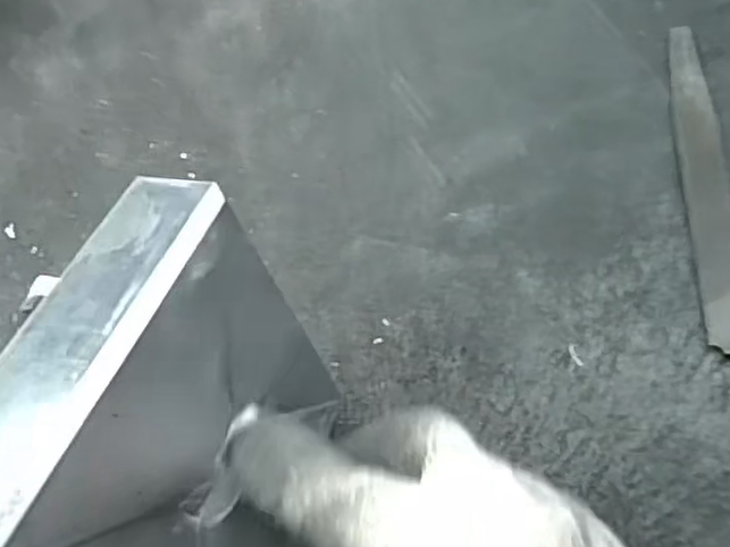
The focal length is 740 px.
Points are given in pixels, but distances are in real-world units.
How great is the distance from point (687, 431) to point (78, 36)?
36.7cm

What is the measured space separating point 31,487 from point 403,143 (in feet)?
0.79

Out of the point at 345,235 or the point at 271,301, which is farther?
the point at 345,235

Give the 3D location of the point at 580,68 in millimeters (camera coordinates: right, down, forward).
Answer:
(114, -108, 377)

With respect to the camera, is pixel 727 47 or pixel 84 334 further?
pixel 727 47

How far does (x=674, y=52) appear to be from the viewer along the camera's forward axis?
14.40 inches

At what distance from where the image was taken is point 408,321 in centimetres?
34.8

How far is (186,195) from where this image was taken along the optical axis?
24.0 cm

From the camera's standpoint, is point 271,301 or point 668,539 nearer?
point 271,301

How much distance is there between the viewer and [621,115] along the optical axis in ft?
1.20

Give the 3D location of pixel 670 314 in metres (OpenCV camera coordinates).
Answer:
(0.142, 0.019, 0.336)

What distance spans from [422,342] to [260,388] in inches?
3.98

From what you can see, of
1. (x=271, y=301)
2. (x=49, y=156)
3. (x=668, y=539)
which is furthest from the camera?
(x=49, y=156)

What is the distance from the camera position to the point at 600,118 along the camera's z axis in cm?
36.9

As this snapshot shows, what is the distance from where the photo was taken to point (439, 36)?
385mm

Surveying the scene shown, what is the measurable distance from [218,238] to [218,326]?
0.03 m

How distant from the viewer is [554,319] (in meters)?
0.34

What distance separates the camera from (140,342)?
0.696 ft

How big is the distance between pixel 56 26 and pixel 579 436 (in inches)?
13.56

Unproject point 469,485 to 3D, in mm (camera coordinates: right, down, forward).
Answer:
(33, 65, 230)

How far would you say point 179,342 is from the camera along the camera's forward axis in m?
0.22

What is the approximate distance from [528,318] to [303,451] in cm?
14.4

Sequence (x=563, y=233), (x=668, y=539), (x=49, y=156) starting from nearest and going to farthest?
(x=668, y=539)
(x=563, y=233)
(x=49, y=156)
